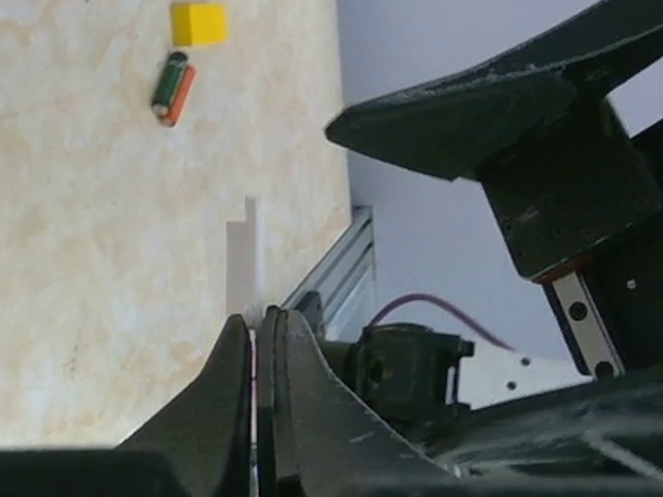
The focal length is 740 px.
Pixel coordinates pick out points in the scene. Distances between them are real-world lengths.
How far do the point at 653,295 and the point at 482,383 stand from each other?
0.330 metres

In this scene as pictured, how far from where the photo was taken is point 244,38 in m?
0.538

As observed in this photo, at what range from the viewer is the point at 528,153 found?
248 mm

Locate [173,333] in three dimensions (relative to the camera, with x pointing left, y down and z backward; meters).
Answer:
(0.100, 0.053, -0.460)

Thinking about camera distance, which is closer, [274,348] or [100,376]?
[274,348]

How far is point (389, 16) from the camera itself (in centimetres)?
78.7

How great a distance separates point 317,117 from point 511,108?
493mm

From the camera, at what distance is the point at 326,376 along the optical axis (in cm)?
11.5

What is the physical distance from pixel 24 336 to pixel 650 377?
0.862 ft

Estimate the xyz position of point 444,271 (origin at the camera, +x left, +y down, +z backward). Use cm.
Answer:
(-13.0, 2.7, -88.6)

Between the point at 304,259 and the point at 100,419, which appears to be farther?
the point at 304,259

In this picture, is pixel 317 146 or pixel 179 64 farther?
pixel 317 146

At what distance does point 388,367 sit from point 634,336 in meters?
0.326

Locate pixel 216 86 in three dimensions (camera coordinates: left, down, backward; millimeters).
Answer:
(80, -111, -501)

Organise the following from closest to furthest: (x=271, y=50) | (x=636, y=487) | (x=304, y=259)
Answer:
1. (x=636, y=487)
2. (x=271, y=50)
3. (x=304, y=259)

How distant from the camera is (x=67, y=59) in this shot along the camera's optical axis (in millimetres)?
348

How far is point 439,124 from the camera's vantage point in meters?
0.217

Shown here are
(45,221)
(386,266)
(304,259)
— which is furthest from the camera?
(386,266)

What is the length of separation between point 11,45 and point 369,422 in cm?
27.9

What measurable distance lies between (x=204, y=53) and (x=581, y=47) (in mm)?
314

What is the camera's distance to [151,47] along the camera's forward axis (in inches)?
16.46

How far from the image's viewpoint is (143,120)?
414mm

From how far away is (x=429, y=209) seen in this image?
2.835 ft
